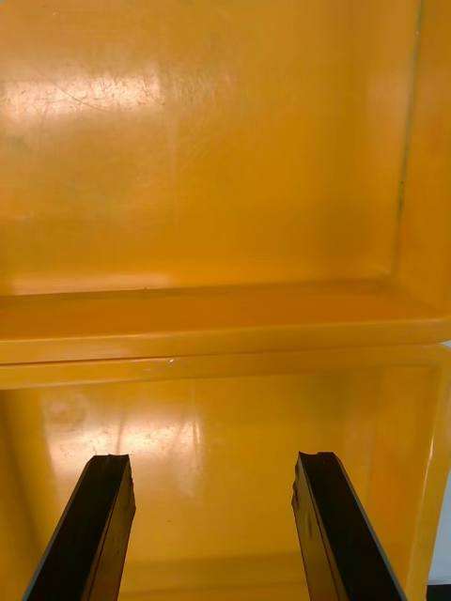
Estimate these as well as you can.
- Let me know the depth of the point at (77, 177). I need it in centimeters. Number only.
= 23.6
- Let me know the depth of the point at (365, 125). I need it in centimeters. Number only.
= 23.2
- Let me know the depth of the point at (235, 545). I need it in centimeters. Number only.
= 33.5
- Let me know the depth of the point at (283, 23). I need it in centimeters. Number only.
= 21.4
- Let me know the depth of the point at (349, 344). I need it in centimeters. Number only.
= 20.7
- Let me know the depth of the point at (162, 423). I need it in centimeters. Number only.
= 29.3
